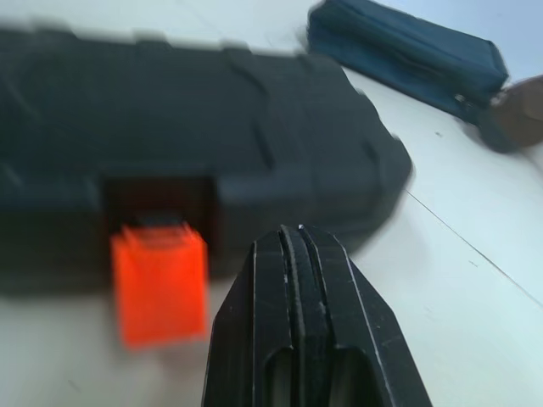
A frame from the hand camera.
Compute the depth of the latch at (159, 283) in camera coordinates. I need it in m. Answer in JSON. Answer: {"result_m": 0.114}
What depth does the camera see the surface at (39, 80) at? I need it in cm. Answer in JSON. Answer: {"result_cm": 13.8}
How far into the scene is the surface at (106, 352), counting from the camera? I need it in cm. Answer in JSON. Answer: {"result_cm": 12.6}
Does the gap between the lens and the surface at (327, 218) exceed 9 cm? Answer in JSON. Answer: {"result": true}
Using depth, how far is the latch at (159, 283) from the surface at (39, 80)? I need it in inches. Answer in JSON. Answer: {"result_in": 4.0}
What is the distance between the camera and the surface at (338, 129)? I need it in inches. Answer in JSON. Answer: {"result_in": 6.5}
